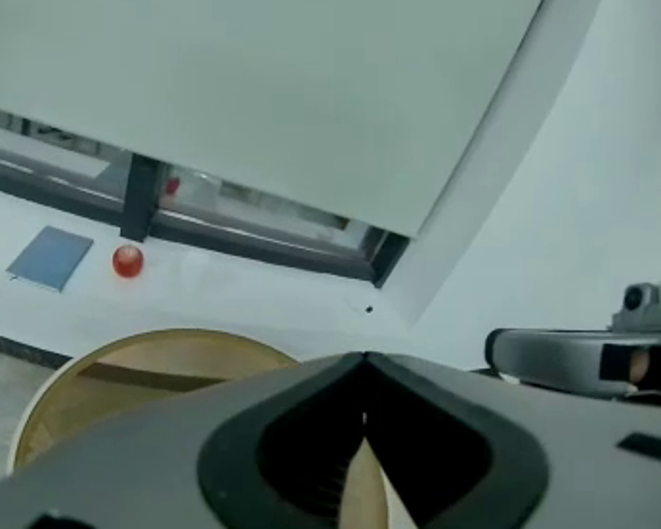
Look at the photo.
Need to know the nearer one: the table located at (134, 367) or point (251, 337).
table located at (134, 367)
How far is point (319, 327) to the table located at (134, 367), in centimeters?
50.5
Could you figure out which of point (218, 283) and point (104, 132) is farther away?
point (218, 283)
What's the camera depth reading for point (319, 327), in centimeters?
88.4
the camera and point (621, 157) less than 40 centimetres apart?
No
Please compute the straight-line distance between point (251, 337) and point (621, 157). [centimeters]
155.9
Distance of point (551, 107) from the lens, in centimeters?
60.8
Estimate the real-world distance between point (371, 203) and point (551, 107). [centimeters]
62.2
